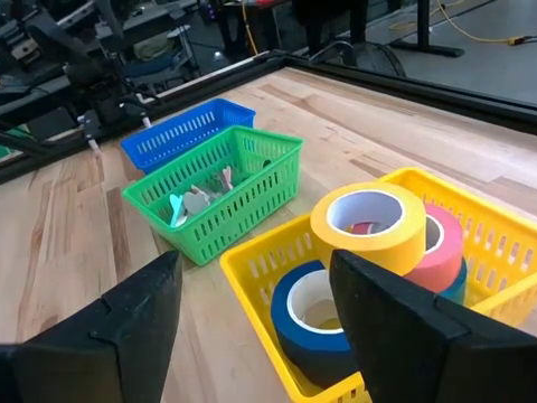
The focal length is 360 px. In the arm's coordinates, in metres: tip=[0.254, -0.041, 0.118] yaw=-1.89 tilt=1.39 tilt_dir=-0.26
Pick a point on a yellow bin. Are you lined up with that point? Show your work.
Yellow bin: pixel (517, 253)
Where the gripper would land, going straight down: below the image
Gap right in the image ≈ 0.123 m
Gap up in the image ≈ 0.069 m
Image right, in the arm's axes = (cos(yaw), sin(yaw)) = (cos(-1.89), sin(-1.89)) = (-0.314, -0.949)
Image up, in the arm's axes = (-sin(yaw), cos(yaw)) = (0.949, -0.314)
Move = gap right * image right + gap up * image up = 0.123 * (-0.314, -0.949) + 0.069 * (0.949, -0.314) = (0.027, -0.138) m
Target = tip + move = (0.254, -0.041) + (0.027, -0.138) = (0.281, -0.179) m
Distance to move = sqrt(0.027^2 + (-0.138)^2) = 0.141 m
Lined up (within 0.02 m)? 0.141 >= 0.02, so no
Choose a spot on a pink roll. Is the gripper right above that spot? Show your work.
Pink roll: pixel (435, 273)
Where the gripper would land, going straight down: below the image
Gap right in the image ≈ 0.077 m
Gap up in the image ≈ 0.062 m
Image right, in the arm's axes = (cos(yaw), sin(yaw)) = (cos(-1.89), sin(-1.89)) = (-0.314, -0.949)
Image up, in the arm's axes = (-sin(yaw), cos(yaw)) = (0.949, -0.314)
Move = gap right * image right + gap up * image up = 0.077 * (-0.314, -0.949) + 0.062 * (0.949, -0.314) = (0.035, -0.093) m
Target = tip + move = (0.254, -0.041) + (0.035, -0.093) = (0.289, -0.134) m
Distance to move = sqrt(0.035^2 + (-0.093)^2) = 0.099 m
Lined up (within 0.02 m)? 0.099 >= 0.02, so no
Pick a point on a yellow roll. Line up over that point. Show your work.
Yellow roll: pixel (373, 202)
Where the gripper would land, going straight down: below the image
Gap right in the image ≈ 0.060 m
Gap up in the image ≈ 0.102 m
Image right, in the arm's axes = (cos(yaw), sin(yaw)) = (cos(-1.89), sin(-1.89)) = (-0.314, -0.949)
Image up, in the arm's axes = (-sin(yaw), cos(yaw)) = (0.949, -0.314)
Move = gap right * image right + gap up * image up = 0.060 * (-0.314, -0.949) + 0.102 * (0.949, -0.314) = (0.078, -0.089) m
Target = tip + move = (0.254, -0.041) + (0.078, -0.089) = (0.332, -0.130) m
Distance to move = sqrt(0.078^2 + (-0.089)^2) = 0.118 m
Lined up already (within 0.02 m)? 0.118 >= 0.02, so no
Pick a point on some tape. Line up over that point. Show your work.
Tape: pixel (303, 311)
Where the gripper would land, going straight down: below the image
Gap right in the image ≈ 0.004 m
Gap up in the image ≈ 0.057 m
Image right, in the arm's axes = (cos(yaw), sin(yaw)) = (cos(-1.89), sin(-1.89)) = (-0.314, -0.949)
Image up, in the arm's axes = (-sin(yaw), cos(yaw)) = (0.949, -0.314)
Move = gap right * image right + gap up * image up = 0.004 * (-0.314, -0.949) + 0.057 * (0.949, -0.314) = (0.053, -0.022) m
Target = tip + move = (0.254, -0.041) + (0.053, -0.022) = (0.307, -0.063) m
Distance to move = sqrt(0.053^2 + (-0.022)^2) = 0.057 m
Lined up already (within 0.02 m)? 0.057 >= 0.02, so no
